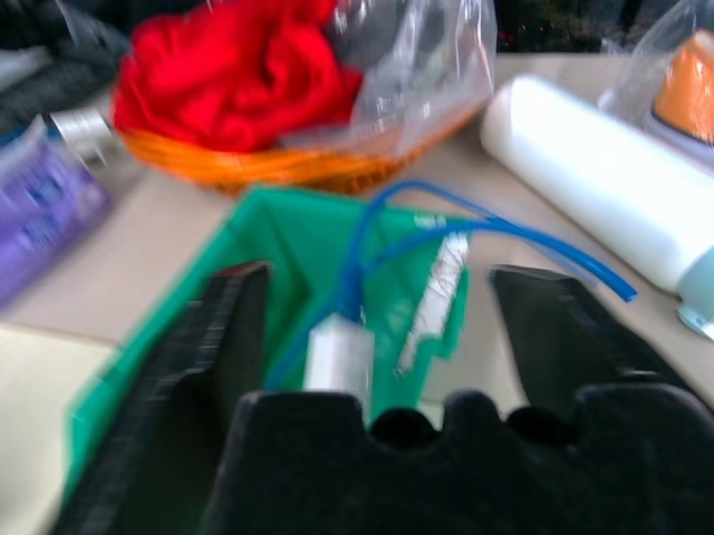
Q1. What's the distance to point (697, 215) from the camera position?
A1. Maybe 22.3 cm.

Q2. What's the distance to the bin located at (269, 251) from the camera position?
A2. Maybe 24.6 cm.

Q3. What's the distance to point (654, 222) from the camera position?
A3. Maybe 23.8 cm.

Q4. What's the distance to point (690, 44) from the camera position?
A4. Maybe 27.9 cm.

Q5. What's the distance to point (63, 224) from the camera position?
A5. Maybe 32.7 cm.

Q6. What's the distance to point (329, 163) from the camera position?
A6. Maybe 26.8 cm.

